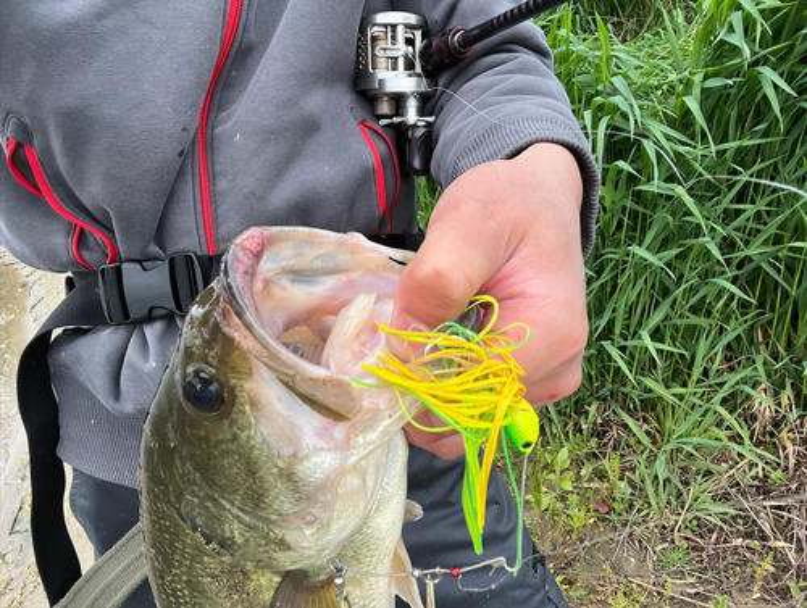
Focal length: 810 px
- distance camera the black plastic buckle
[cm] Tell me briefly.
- 50.5 cm, roughly.
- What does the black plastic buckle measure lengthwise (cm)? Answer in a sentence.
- I'd guess 6.5 cm.
